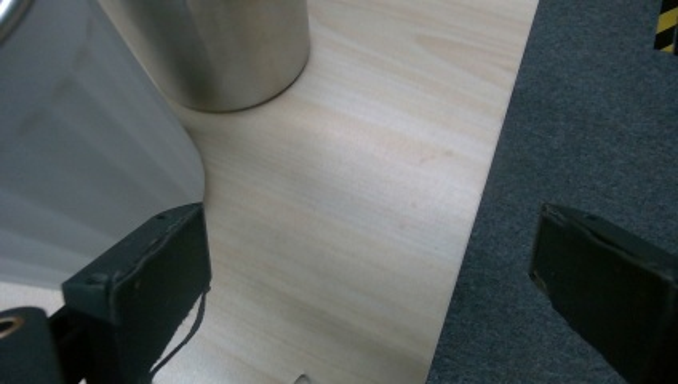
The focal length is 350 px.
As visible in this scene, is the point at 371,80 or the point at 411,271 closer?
the point at 411,271

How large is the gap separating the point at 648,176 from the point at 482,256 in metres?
0.471

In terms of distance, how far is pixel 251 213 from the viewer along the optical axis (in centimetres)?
15.4

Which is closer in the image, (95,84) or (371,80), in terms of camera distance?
(95,84)

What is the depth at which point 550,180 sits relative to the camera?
33.01 inches

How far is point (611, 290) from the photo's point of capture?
0.218 feet

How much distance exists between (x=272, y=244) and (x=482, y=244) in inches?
28.74

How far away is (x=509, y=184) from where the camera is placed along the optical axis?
83.8 centimetres

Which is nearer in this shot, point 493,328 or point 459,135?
point 459,135

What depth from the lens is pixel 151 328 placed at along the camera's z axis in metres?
0.066

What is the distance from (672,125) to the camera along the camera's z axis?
89.1 cm

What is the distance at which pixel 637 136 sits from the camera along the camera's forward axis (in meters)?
0.880

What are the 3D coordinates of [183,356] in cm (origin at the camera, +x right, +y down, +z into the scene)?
(-5.9, 6.2, 13.1)

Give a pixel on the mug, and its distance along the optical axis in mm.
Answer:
[79,151], 86 mm

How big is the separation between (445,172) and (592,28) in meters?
1.235

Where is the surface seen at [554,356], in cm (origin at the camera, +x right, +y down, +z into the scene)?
(42.8, 32.7, 68.5)

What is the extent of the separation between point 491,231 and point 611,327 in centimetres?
78.7

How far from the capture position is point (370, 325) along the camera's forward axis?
0.440ft
